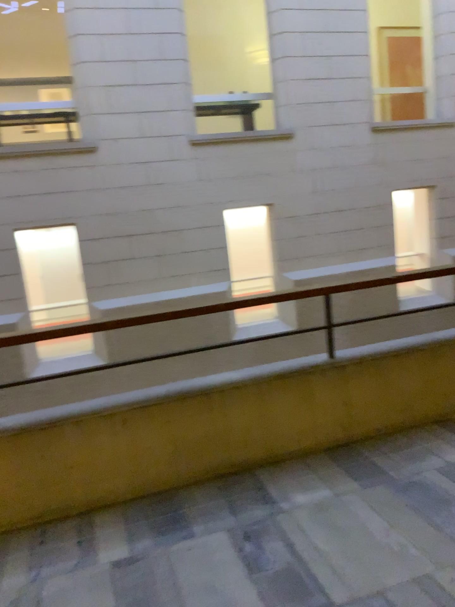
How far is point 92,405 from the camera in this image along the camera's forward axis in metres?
2.56

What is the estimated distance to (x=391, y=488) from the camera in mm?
2393

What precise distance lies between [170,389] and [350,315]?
1182 millimetres

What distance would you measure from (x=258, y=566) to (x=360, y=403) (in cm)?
129

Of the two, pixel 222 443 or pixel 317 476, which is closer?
pixel 317 476

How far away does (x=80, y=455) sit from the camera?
253 centimetres

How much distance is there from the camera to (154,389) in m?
2.65

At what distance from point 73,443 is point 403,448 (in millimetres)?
1740

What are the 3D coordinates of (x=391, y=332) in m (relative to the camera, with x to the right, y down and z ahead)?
(1.03, 0.22, 3.15)

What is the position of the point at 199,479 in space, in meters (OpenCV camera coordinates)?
(-0.15, 0.97, 2.69)

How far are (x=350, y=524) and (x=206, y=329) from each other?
3.89 ft

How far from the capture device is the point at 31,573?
2.09 m

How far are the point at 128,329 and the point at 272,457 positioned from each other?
108 centimetres

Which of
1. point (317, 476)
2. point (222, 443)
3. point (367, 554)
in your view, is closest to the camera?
point (367, 554)

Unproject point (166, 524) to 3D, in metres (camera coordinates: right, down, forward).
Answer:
(-0.28, 1.04, 2.33)

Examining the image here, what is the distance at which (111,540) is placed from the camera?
88.7 inches

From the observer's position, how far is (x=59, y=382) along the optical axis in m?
2.66

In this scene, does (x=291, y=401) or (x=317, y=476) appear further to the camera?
(x=291, y=401)

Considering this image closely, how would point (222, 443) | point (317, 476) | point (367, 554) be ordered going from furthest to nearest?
point (222, 443)
point (317, 476)
point (367, 554)

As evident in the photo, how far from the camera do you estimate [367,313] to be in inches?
122

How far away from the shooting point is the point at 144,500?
2559 millimetres

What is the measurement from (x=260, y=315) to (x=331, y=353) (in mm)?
510
